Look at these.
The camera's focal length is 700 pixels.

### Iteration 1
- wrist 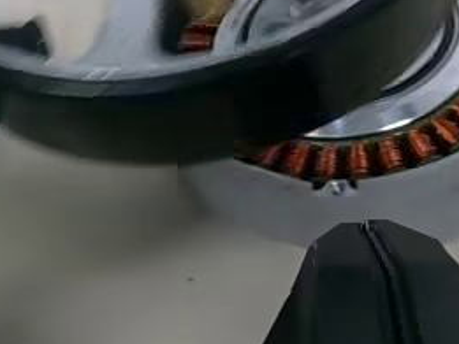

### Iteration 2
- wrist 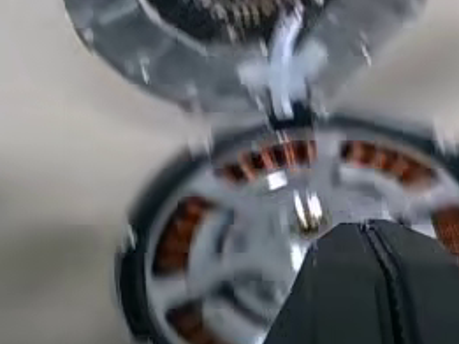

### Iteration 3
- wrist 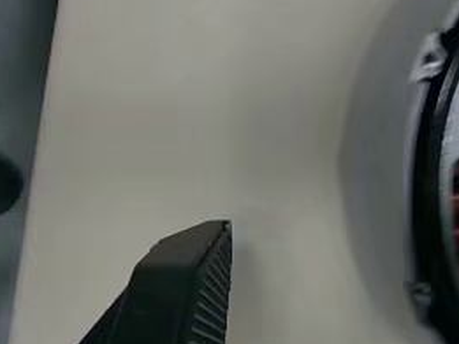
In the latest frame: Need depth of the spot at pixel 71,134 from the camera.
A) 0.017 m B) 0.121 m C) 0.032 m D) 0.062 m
B) 0.121 m
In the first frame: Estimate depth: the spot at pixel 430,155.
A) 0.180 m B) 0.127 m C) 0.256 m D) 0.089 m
B) 0.127 m
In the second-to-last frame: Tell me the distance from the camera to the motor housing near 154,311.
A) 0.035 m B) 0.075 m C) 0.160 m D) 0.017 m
C) 0.160 m
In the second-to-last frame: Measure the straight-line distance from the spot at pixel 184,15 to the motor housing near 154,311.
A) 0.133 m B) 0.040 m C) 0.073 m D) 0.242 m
C) 0.073 m
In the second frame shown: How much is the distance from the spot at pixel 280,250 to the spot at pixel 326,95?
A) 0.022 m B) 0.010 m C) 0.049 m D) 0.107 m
C) 0.049 m
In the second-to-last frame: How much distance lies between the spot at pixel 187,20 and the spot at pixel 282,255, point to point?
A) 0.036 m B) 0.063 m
B) 0.063 m
